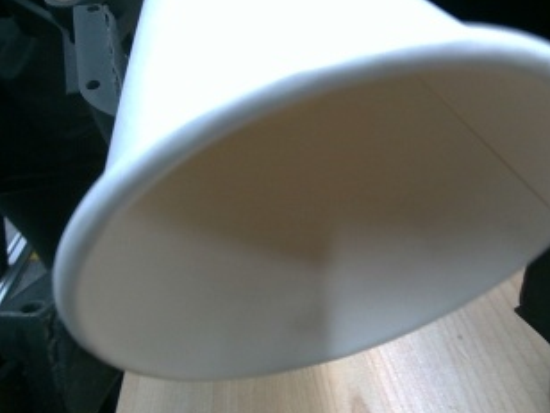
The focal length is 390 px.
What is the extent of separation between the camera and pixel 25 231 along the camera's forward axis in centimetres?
42.0

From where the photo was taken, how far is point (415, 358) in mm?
206

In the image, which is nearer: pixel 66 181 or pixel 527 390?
pixel 527 390

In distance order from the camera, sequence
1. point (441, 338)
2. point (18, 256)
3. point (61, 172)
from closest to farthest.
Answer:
point (441, 338), point (61, 172), point (18, 256)

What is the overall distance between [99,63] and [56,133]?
262 millimetres

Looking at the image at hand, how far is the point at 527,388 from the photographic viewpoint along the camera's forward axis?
0.184 m

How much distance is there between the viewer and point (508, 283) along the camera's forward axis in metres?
0.229

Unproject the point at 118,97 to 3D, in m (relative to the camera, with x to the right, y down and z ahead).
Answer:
(-0.035, -0.024, 0.090)

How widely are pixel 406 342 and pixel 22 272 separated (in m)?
1.328

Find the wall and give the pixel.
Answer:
(484,145)

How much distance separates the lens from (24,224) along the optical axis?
16.19 inches

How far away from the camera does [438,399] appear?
188mm

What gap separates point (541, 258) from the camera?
0.236 ft

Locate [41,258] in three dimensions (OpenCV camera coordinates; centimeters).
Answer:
(-25.9, 5.8, 45.3)

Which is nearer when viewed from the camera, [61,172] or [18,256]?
[61,172]

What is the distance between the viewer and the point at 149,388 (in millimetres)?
218

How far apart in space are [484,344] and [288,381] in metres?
0.110
